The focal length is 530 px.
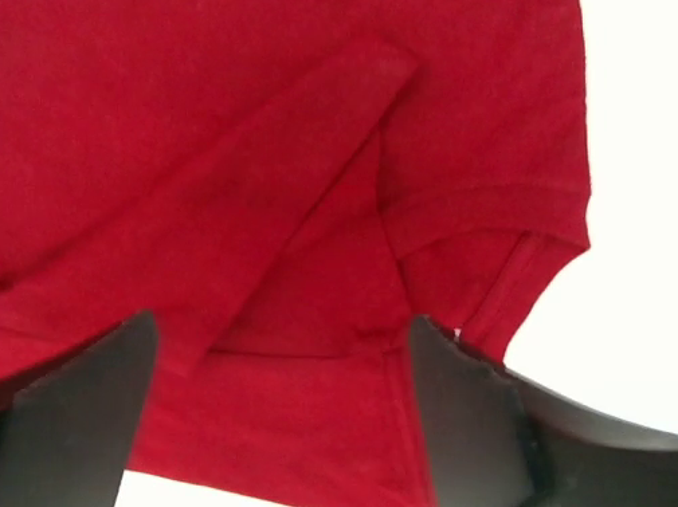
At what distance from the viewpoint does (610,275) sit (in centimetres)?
24.5

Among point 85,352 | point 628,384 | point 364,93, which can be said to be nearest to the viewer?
point 85,352

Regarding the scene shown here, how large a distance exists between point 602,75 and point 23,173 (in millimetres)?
270

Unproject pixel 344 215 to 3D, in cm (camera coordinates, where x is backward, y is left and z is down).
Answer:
(-24.5, -0.2, -1.8)

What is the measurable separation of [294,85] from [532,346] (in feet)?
0.541

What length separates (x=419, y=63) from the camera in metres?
0.226

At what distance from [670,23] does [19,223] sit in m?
0.308

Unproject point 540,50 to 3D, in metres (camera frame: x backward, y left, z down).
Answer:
(-0.221, -0.082, -0.083)

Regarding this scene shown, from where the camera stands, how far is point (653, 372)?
25.4 centimetres

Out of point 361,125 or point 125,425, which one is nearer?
point 125,425

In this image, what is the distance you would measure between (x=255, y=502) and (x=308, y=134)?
20.6 cm

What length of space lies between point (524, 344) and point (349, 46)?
15.9 cm

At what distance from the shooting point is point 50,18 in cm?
23.2

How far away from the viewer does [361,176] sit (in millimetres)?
240

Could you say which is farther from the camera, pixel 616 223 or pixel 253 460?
pixel 253 460

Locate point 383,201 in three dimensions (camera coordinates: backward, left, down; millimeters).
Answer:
(-242, -20, -23)

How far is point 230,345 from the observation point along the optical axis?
0.267 meters

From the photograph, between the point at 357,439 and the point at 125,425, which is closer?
the point at 125,425

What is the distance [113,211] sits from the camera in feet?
0.835

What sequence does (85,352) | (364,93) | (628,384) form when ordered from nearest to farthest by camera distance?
(85,352) < (364,93) < (628,384)

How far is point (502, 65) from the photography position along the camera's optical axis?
22.3cm

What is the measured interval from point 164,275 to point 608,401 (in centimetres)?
22.7

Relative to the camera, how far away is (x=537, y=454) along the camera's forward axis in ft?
0.234
